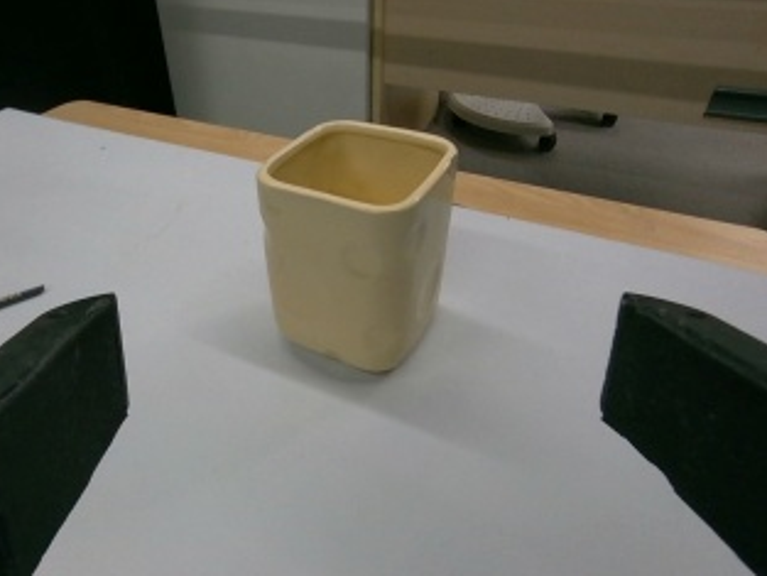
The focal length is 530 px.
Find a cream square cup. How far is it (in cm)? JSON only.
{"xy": [356, 182], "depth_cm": 30.8}
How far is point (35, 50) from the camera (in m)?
1.36
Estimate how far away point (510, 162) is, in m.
1.77
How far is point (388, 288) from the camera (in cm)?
24.7
